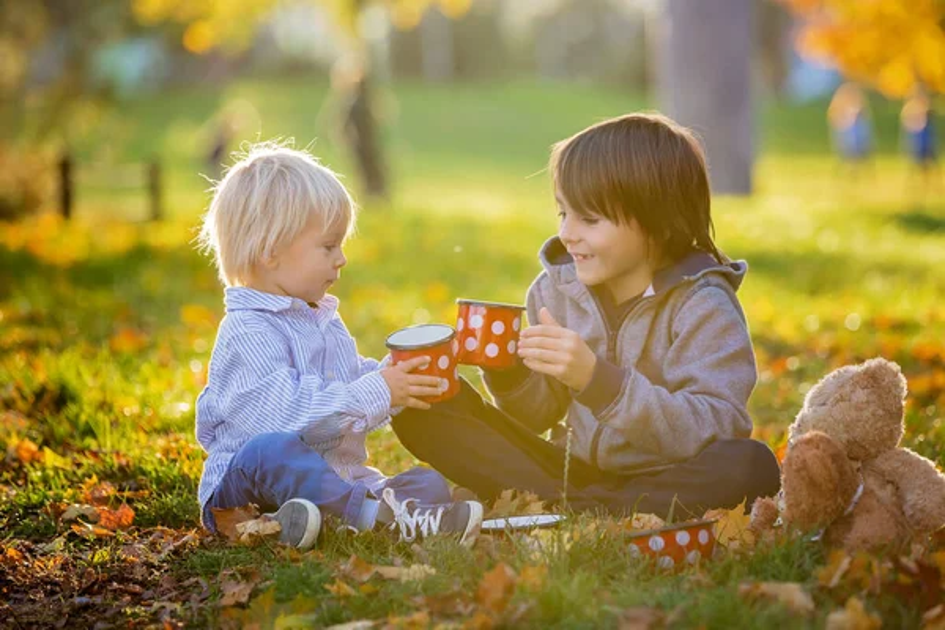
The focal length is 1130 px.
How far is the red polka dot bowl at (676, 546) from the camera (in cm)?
301.8
